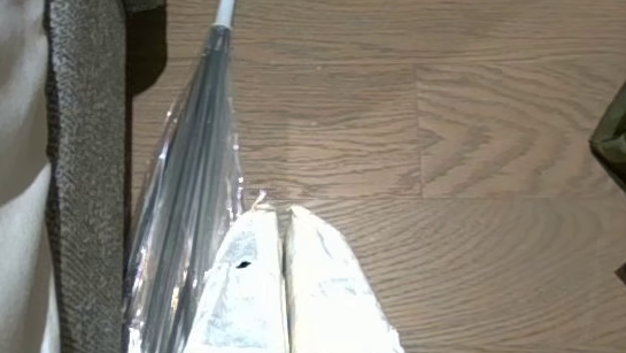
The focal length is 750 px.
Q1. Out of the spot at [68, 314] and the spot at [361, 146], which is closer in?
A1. The spot at [68, 314]

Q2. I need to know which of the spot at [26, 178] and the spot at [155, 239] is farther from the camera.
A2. The spot at [155, 239]

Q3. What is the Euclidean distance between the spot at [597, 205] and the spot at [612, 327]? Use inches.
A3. 4.4 inches

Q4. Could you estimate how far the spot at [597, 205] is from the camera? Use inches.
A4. 28.4 inches

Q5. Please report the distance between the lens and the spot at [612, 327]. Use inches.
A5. 27.0 inches

